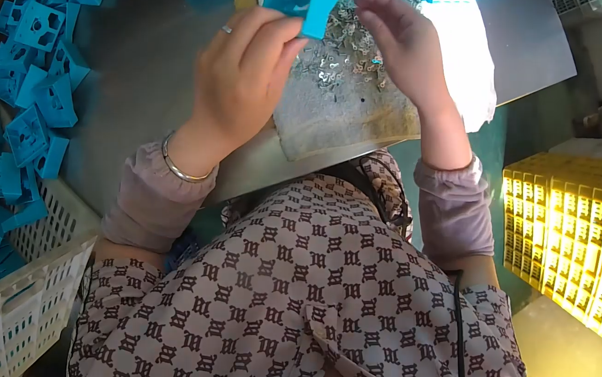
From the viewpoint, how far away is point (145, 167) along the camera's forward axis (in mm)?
235

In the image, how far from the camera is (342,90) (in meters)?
0.354

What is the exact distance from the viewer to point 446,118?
0.250m

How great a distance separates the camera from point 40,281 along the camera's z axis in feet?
0.822

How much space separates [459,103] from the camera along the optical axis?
1.191 feet

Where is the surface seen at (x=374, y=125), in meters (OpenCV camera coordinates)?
(0.102, -0.085, 0.377)

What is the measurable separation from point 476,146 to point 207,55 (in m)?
1.341

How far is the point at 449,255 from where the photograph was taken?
31.9 centimetres

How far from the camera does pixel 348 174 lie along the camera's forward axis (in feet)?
1.518

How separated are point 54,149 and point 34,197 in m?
0.100

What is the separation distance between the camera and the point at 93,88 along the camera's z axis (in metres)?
0.366

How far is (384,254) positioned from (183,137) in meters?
0.211

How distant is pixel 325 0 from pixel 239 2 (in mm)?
219

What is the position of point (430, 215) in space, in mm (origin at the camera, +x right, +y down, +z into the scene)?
(156, 35, 316)

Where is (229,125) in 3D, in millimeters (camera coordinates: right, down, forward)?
(-53, -46, 204)

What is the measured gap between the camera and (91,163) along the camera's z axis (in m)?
0.384
